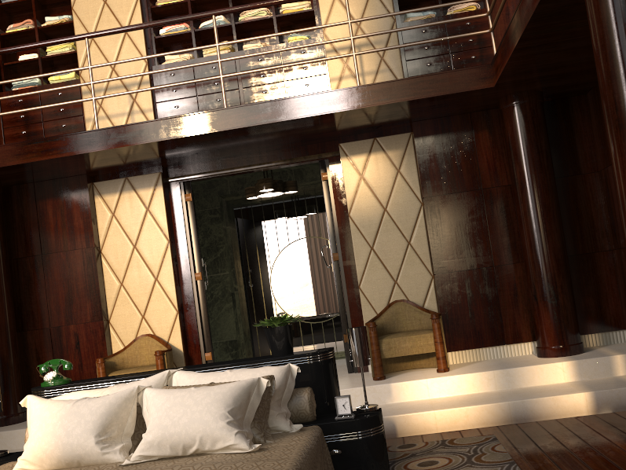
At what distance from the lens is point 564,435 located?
376 cm

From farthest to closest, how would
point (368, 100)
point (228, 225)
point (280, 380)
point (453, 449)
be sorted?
point (228, 225), point (368, 100), point (453, 449), point (280, 380)

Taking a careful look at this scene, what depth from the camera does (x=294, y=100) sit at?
499cm

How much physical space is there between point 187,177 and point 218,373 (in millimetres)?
3028

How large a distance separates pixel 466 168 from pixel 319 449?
3258 mm

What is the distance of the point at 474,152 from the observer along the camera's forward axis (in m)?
5.48

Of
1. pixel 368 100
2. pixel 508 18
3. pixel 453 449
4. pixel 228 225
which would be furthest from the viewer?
pixel 228 225

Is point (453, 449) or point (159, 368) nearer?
point (453, 449)

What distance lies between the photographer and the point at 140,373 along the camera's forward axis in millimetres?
3539

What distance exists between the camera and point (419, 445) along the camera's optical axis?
3.97 metres

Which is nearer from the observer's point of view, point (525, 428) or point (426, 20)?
point (525, 428)

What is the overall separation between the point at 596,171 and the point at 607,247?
59 cm

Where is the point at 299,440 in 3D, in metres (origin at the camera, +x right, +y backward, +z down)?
(-0.05, -2.69, 0.80)

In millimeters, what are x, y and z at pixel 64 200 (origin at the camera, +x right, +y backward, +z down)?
(-2060, -5790, -282)

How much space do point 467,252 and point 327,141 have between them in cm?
147

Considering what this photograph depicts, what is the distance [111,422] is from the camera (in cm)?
274

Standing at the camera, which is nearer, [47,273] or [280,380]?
[280,380]

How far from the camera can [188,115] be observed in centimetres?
506

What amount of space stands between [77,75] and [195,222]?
5.56ft

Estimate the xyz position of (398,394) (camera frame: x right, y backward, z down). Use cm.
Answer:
(59, -475, 109)

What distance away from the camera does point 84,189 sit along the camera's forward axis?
5.78m

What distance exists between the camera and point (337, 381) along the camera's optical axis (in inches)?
137

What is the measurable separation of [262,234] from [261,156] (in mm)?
1883
